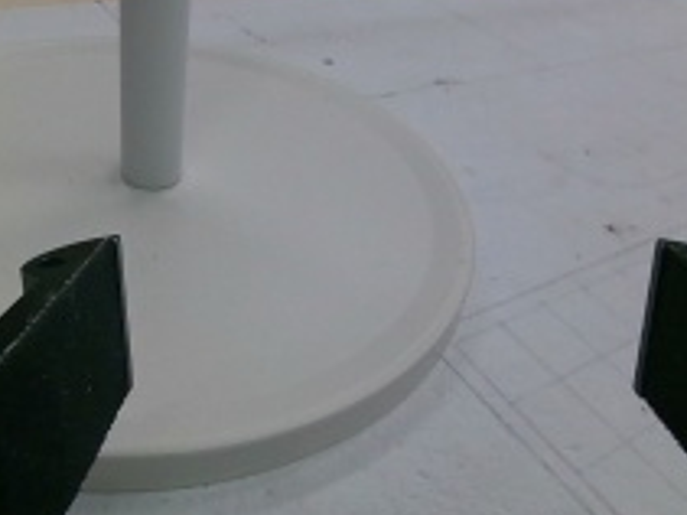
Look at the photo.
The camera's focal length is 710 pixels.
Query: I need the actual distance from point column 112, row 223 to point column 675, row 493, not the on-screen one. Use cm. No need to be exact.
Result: Roughly 17 centimeters.
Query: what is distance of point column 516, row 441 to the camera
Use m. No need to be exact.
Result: Roughly 0.18 meters.
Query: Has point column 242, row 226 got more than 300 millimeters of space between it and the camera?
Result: No.
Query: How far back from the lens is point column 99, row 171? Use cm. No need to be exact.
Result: Roughly 22 centimeters.
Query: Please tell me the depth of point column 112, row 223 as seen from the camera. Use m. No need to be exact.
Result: Roughly 0.20 meters.
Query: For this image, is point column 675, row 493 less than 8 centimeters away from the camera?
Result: No.
